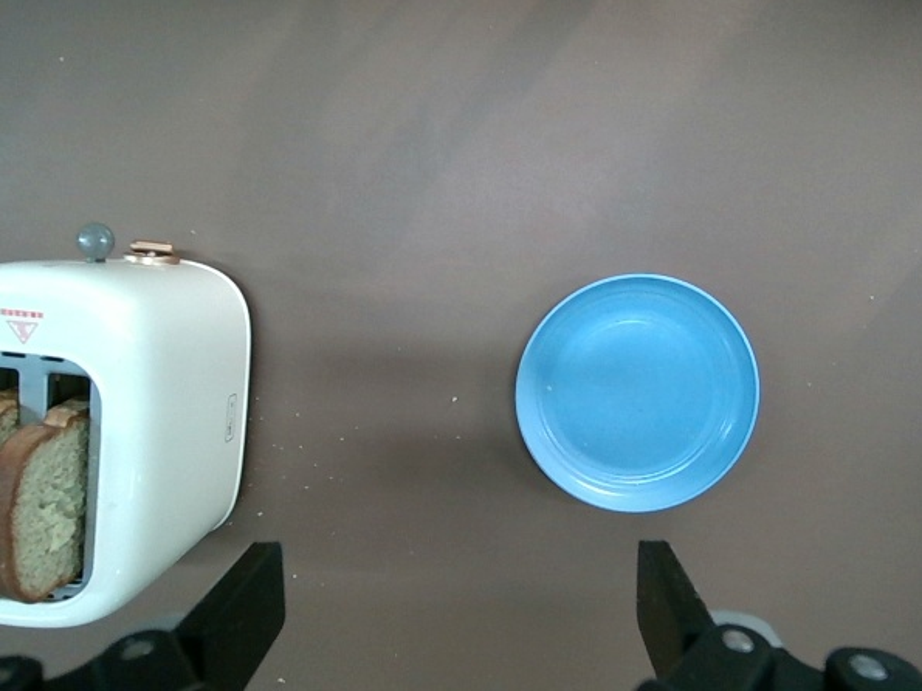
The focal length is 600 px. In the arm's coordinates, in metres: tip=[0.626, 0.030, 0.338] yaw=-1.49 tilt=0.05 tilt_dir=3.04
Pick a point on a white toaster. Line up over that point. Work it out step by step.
White toaster: pixel (141, 412)
Spot straight below the gripper: (492, 344)
Offset right in the image ~ -0.206 m
Offset up in the image ~ -0.011 m
Image right, in the arm's axes = (cos(yaw), sin(yaw)) = (cos(-1.49), sin(-1.49)) = (0.081, -0.997)
Image up, in the arm's axes = (-sin(yaw), cos(yaw)) = (0.997, 0.081)
Move = offset right * image right + offset up * image up = -0.206 * (0.081, -0.997) + (-0.011) * (0.997, 0.081) = (-0.028, 0.204) m
Target = tip + move = (0.626, 0.030) + (-0.028, 0.204) = (0.598, 0.234) m
Distance to move = sqrt((-0.028)**2 + 0.204**2) = 0.206 m
Lined up before moving (within 0.02 m)? 0.206 >= 0.02, so no
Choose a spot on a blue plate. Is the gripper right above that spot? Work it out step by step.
Blue plate: pixel (637, 391)
Spot straight below the gripper: (492, 344)
Offset right in the image ~ 0.122 m
Offset up in the image ~ -0.042 m
Image right, in the arm's axes = (cos(yaw), sin(yaw)) = (cos(-1.49), sin(-1.49)) = (0.081, -0.997)
Image up, in the arm's axes = (-sin(yaw), cos(yaw)) = (0.997, 0.081)
Move = offset right * image right + offset up * image up = 0.122 * (0.081, -0.997) + (-0.042) * (0.997, 0.081) = (-0.032, -0.125) m
Target = tip + move = (0.626, 0.030) + (-0.032, -0.125) = (0.594, -0.095) m
Distance to move = sqrt((-0.032)**2 + (-0.125)**2) = 0.129 m
Lined up (within 0.02 m)? 0.129 >= 0.02, so no
